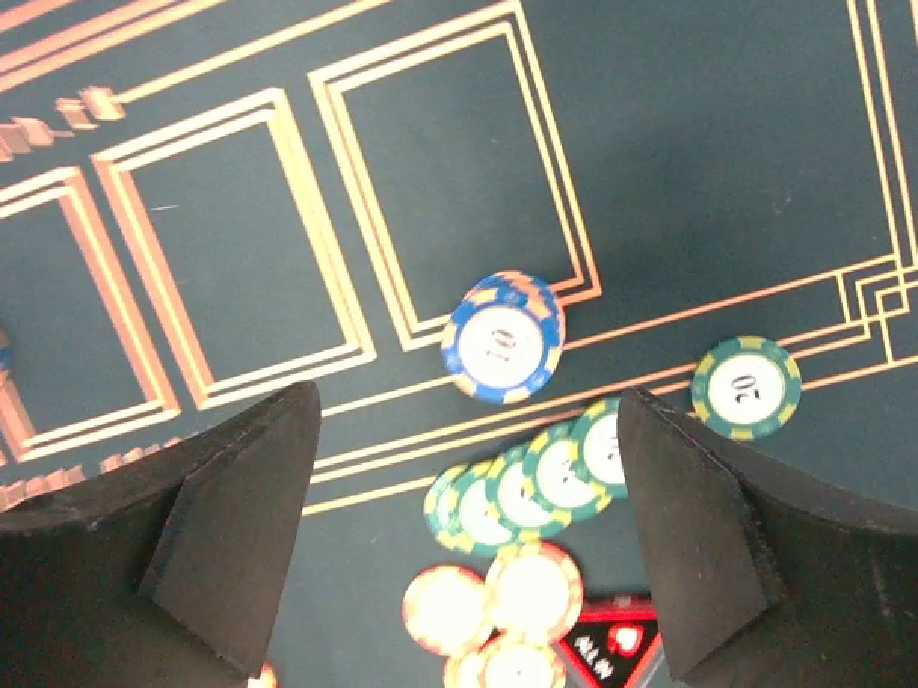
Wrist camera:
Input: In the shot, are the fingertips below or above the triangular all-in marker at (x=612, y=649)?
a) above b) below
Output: a) above
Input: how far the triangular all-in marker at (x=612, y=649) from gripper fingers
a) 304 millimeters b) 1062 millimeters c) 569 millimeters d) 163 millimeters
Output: d) 163 millimeters
